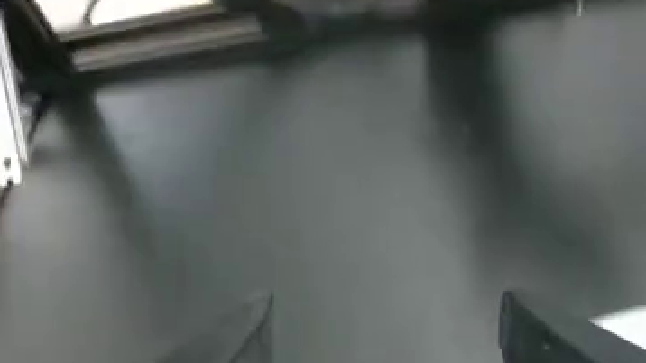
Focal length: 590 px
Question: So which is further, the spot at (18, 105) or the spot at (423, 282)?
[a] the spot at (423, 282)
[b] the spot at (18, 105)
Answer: [b]

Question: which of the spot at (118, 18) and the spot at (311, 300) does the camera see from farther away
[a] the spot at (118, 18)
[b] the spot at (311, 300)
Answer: [a]

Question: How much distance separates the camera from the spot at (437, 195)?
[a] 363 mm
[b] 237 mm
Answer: [a]

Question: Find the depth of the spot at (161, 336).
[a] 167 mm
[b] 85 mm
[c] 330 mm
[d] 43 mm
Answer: [c]

